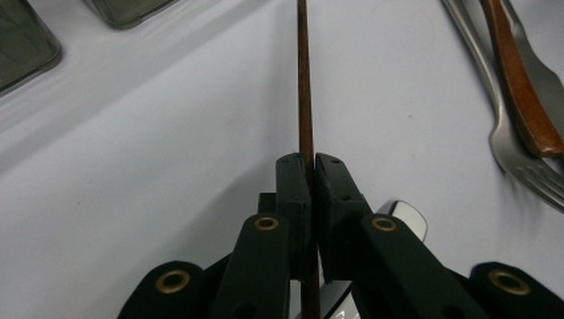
Who's closer to the camera, the point at [428, 39] or the point at [460, 149]? Answer: The point at [460, 149]
What's the camera's distance to the point at [363, 130], in inches? A rough figure will do. Answer: 6 inches
please estimate depth for the point at [71, 41]
Measure in inches. A rough figure will do. Answer: 5 inches
If I drew a straight line from the point at [294, 186] to the point at [363, 130], how long would it be, in inches? A rough figure will do. Answer: 3 inches
how far apart the point at [460, 149] and the point at [547, 117]
Measure in inches. A rough figure will do. Answer: 2 inches
